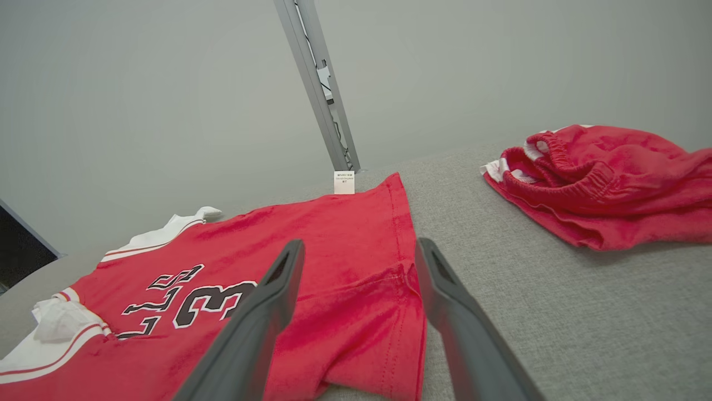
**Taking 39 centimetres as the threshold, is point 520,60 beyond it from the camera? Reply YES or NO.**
YES

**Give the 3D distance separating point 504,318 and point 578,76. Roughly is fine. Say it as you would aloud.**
sixty-three centimetres

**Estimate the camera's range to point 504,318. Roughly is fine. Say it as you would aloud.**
seventeen centimetres

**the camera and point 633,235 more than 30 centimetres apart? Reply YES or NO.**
NO

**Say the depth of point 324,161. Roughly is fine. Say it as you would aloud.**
sixty-nine centimetres

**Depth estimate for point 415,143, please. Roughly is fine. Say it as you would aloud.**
sixty-six centimetres

